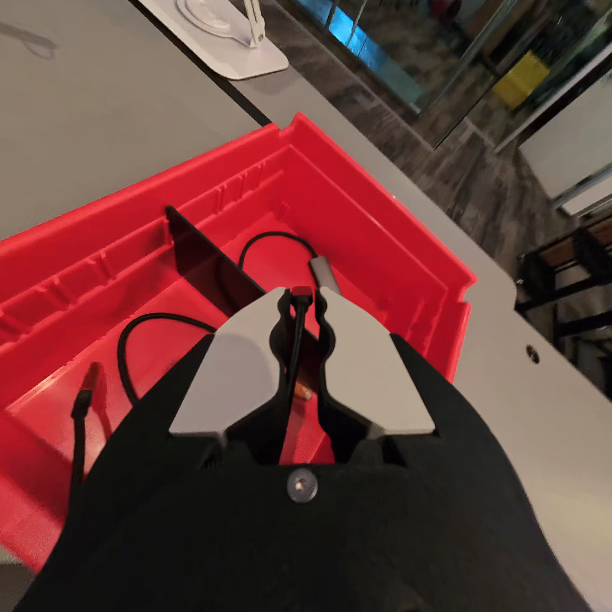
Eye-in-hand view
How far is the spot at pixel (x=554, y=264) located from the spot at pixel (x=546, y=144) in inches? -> 85.6
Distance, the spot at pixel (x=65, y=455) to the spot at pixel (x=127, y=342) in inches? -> 2.9
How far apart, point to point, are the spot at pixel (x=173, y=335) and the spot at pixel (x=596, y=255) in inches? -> 98.2
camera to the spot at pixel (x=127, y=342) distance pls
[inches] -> 7.5
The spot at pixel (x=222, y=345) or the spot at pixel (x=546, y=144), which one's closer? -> spot at pixel (x=222, y=345)
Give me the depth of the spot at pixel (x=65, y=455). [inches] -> 6.1
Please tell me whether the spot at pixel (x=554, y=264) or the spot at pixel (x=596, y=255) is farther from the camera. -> spot at pixel (x=554, y=264)
